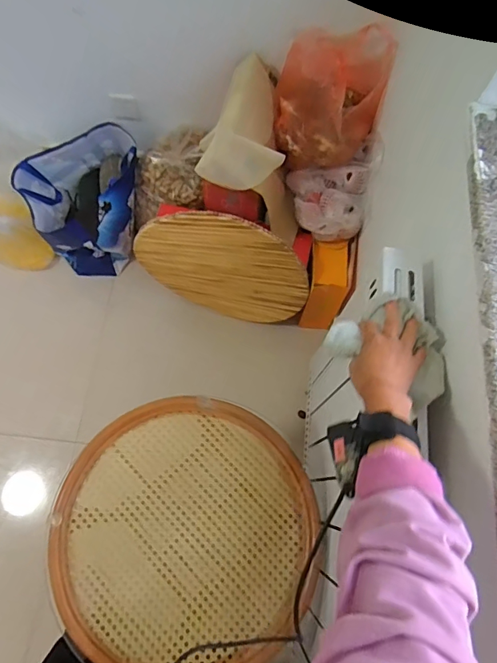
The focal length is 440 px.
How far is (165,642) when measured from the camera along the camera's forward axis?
0.71 metres

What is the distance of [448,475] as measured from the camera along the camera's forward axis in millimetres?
563

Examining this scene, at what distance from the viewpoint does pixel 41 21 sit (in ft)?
4.99

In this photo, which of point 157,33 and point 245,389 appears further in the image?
point 157,33

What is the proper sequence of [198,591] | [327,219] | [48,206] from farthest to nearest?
[48,206]
[327,219]
[198,591]

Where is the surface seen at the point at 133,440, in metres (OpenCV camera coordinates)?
(-0.213, 0.202, 0.819)

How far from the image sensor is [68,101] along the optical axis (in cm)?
175.3

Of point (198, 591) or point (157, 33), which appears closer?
point (198, 591)

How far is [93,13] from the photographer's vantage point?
62.03 inches

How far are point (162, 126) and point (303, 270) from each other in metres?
1.16

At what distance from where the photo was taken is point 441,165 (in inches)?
37.14

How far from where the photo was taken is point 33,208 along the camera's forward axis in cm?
125.5

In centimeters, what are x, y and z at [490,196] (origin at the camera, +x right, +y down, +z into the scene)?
(29.8, -16.6, 54.6)

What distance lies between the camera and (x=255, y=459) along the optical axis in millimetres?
819

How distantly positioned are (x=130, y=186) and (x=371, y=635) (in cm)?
129.3

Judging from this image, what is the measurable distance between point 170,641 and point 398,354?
591 mm

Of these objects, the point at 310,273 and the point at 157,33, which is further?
the point at 157,33

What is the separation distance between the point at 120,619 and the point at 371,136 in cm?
119.4

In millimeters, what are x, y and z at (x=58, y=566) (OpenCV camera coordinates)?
(-319, 394, 743)

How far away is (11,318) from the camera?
1.52m

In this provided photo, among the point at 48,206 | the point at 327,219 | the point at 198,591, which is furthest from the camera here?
the point at 48,206

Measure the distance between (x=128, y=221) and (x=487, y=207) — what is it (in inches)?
42.99

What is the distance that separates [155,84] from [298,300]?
3.908 ft
